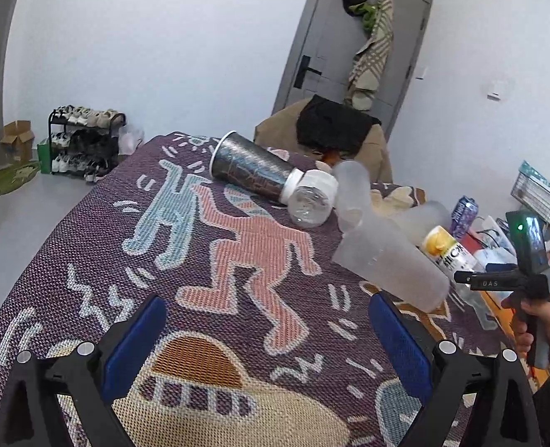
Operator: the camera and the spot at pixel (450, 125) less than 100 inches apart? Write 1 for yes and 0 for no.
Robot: 1
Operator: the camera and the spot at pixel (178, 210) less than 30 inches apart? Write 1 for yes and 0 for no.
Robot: 1
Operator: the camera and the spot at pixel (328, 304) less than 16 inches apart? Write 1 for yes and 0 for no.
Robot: 1
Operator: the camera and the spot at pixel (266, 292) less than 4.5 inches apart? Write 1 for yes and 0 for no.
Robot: 0
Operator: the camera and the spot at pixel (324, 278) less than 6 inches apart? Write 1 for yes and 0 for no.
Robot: 0
